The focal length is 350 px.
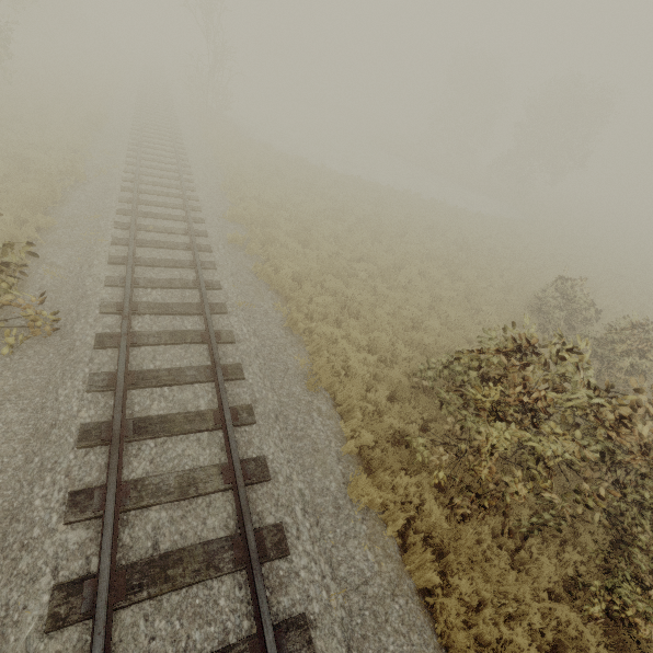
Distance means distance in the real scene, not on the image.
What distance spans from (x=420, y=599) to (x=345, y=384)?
392 cm

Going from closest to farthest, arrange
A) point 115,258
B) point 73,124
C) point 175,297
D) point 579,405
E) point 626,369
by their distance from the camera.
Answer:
1. point 579,405
2. point 175,297
3. point 115,258
4. point 626,369
5. point 73,124

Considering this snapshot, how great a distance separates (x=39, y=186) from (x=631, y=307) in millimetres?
25372

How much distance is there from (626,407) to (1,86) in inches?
1178

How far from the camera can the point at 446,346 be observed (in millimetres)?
10347

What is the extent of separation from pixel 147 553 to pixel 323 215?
47.4ft

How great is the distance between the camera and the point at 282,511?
194 inches

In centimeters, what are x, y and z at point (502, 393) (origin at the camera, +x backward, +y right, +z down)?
(-562, 285, 109)

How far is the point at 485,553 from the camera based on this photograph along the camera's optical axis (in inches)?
224

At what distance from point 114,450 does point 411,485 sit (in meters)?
4.76

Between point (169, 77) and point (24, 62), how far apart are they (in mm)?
16136

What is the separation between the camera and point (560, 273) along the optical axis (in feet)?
62.6

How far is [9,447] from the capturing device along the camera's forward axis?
484 cm

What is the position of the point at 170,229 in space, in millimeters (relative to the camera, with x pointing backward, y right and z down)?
(-10595, -4669, -2907)

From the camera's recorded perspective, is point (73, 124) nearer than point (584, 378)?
No

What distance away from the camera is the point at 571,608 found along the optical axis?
537 cm

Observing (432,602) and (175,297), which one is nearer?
(432,602)

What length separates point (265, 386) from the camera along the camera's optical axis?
679 centimetres

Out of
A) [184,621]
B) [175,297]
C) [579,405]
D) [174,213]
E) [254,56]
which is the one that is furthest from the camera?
[254,56]

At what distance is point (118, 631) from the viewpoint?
3.58 m

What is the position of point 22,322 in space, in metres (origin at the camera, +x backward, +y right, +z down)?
(-6.63, -5.66, -0.07)

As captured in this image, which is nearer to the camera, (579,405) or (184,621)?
(184,621)

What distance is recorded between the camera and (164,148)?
17000mm
